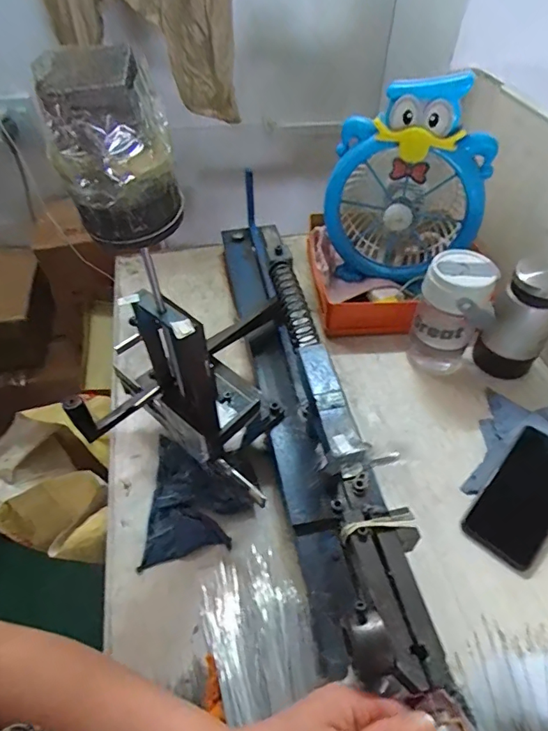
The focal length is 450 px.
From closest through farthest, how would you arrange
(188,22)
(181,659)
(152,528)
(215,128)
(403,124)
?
(181,659) → (152,528) → (403,124) → (188,22) → (215,128)

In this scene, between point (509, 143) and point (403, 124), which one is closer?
point (403, 124)

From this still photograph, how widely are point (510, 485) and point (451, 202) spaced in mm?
487

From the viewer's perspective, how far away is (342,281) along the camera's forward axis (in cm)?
77.8

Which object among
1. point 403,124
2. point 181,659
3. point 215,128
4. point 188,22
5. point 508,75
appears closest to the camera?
point 181,659

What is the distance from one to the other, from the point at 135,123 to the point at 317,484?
1.218ft

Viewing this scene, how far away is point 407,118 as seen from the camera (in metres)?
0.598

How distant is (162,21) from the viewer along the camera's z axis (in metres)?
0.695

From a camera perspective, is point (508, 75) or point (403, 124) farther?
point (508, 75)

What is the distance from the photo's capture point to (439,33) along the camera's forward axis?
99.5 cm

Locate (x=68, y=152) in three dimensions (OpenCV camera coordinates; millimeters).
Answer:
(-101, -105, 222)

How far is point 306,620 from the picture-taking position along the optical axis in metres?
0.435

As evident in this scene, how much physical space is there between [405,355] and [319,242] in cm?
23.8

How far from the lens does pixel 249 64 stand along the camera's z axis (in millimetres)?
970

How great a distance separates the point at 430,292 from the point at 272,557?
0.370 m

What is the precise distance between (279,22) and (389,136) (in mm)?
528

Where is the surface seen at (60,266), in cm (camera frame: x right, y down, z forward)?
(-50.4, -23.5, 107.0)

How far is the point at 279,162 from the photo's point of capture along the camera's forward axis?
1088 millimetres

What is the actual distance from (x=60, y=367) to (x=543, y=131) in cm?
113.3

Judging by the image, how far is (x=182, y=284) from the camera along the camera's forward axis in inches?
30.89

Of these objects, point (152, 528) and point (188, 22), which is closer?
point (152, 528)

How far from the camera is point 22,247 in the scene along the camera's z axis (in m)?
1.208

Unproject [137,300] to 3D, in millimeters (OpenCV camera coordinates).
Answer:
(-106, -50, 351)
